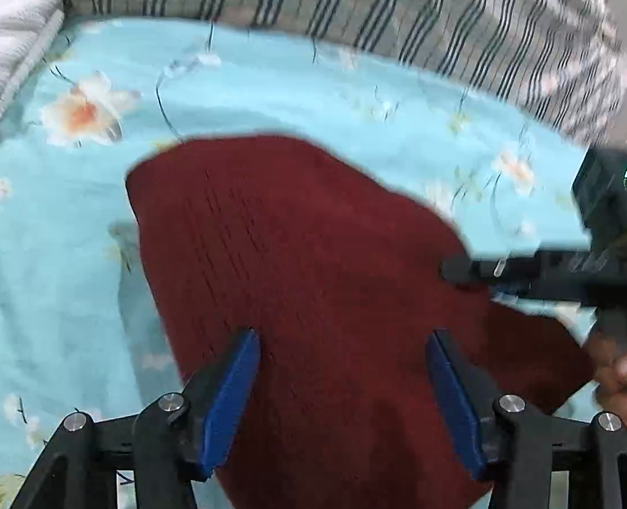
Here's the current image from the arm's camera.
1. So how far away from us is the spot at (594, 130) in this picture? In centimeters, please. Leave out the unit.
65.9
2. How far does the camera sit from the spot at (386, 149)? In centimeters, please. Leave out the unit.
38.9
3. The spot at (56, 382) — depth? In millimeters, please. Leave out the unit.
141
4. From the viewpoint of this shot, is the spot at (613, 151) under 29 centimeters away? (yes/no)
Yes
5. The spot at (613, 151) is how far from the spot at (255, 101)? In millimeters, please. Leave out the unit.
333
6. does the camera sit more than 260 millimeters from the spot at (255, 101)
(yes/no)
Yes
